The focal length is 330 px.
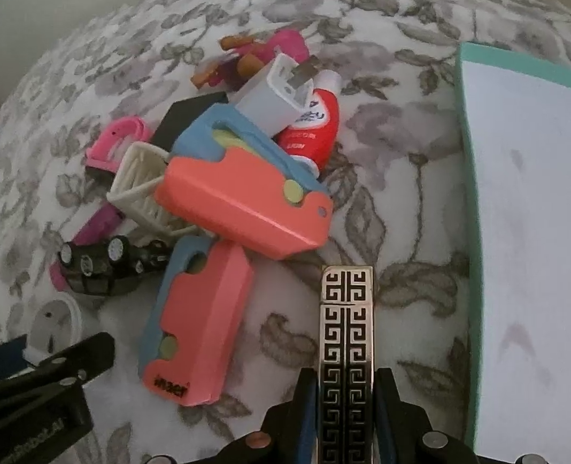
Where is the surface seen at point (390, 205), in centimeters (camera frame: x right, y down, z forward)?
(4.7, -1.3, 14.5)

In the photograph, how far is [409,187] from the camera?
0.483ft

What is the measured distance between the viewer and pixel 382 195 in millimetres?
149

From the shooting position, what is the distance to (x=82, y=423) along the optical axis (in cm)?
8.1

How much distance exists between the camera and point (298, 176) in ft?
0.445

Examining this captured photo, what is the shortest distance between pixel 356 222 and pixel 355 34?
0.530 ft

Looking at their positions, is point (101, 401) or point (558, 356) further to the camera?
point (101, 401)

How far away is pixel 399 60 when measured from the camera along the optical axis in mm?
190

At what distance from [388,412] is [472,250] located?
0.226 ft

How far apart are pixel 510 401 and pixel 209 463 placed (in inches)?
4.40

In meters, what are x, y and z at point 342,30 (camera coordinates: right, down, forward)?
(0.036, -0.158, 0.218)

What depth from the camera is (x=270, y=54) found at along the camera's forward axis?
17.2 centimetres

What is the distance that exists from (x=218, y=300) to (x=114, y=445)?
10.3 centimetres

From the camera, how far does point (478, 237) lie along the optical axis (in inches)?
3.92

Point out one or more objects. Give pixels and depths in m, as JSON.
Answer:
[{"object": "red tube", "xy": [317, 128], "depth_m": 0.153}, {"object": "white charger", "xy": [277, 93], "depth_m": 0.139}]

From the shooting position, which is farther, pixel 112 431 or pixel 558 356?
pixel 112 431

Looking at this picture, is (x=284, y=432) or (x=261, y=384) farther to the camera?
(x=261, y=384)

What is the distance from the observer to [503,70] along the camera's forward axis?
0.487 feet
